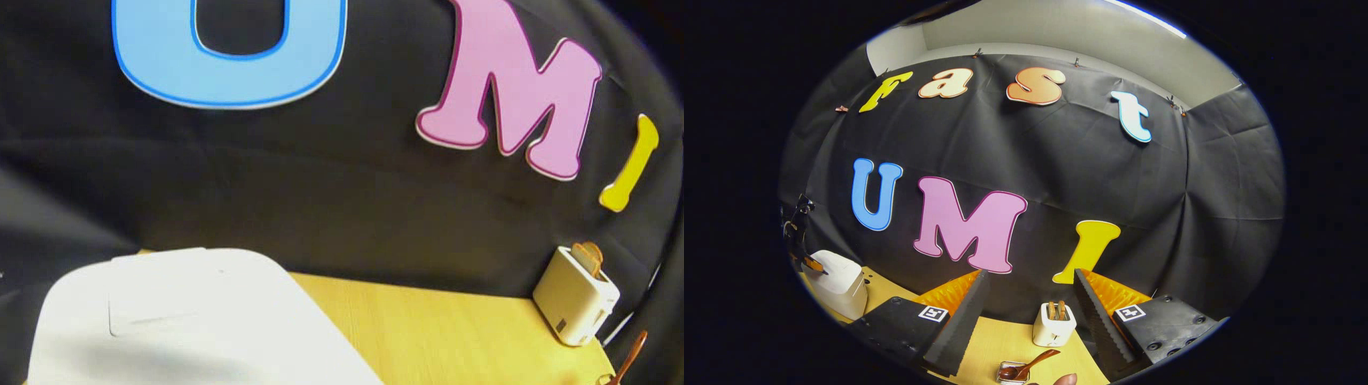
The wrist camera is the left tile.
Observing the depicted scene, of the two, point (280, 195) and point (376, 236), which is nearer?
point (280, 195)

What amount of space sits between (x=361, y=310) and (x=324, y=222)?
0.19 metres

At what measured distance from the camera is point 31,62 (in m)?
0.27

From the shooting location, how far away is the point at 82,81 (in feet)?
1.02

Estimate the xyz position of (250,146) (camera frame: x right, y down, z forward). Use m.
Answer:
(-0.118, -0.073, 0.416)

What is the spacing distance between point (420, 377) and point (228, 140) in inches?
19.67

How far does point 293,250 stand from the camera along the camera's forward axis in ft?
1.76

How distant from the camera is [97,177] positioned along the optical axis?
0.40m

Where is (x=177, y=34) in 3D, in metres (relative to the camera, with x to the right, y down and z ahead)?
(-0.171, -0.230, 0.312)

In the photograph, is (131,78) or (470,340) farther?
(470,340)

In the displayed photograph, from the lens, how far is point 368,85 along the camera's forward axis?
39.3cm

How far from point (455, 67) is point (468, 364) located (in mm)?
521

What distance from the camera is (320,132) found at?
420mm

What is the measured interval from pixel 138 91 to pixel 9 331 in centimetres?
62.1

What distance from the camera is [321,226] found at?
0.51 meters

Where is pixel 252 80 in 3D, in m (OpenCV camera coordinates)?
(-0.095, -0.157, 0.360)

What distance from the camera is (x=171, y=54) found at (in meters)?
0.32

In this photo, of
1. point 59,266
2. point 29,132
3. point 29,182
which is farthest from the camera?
point 59,266

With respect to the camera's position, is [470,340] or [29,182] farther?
[470,340]

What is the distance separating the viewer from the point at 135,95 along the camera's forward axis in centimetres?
34.3

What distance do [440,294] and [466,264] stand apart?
0.321ft

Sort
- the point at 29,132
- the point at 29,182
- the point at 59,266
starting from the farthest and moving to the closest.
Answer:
the point at 59,266
the point at 29,182
the point at 29,132

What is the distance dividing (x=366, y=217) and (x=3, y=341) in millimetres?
787
